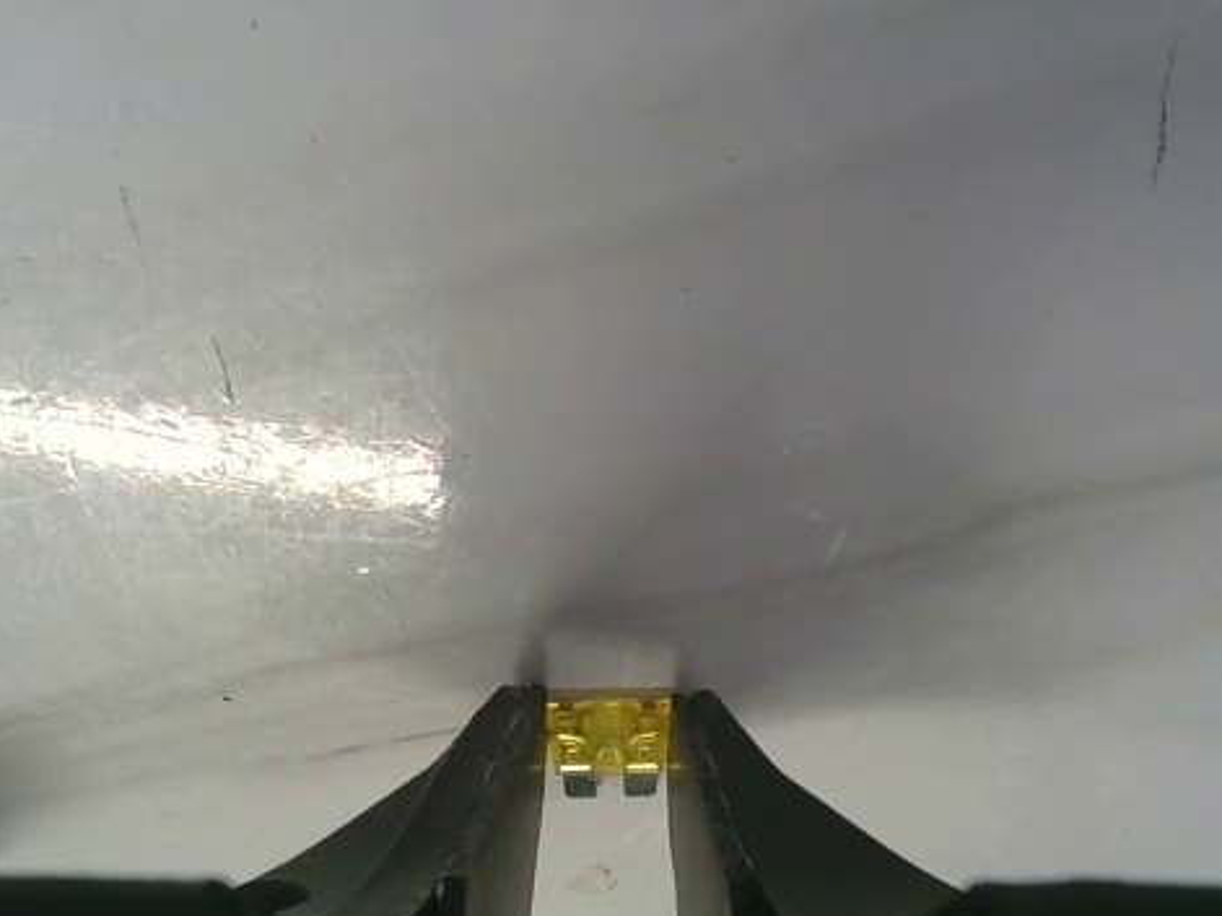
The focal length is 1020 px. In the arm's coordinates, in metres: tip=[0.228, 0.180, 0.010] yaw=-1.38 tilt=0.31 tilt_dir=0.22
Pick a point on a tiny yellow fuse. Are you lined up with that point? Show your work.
Tiny yellow fuse: at (603, 735)
Going straight down, the gripper lands at: (585, 708)
Gap right in the image ≈ 0.002 m
Gap up in the image ≈ -0.004 m
Image right, in the arm's axes = (cos(yaw), sin(yaw)) = (cos(-1.38), sin(-1.38)) = (0.190, -0.982)
Image up, in the arm's axes = (-sin(yaw), cos(yaw)) = (0.982, 0.190)
Move = gap right · image right + gap up · image up = 0.002 · (0.190, -0.982) + (-0.004) · (0.982, 0.190) = (-0.004, -0.003) m
Goal = tip + move = (0.228, 0.180) + (-0.004, -0.003) = (0.224, 0.177) m
Length of the move = √((-0.004)² + (-0.003)²) = 0.005 m
Lined up (within 0.02 m)? 0.005 < 0.02, so yes
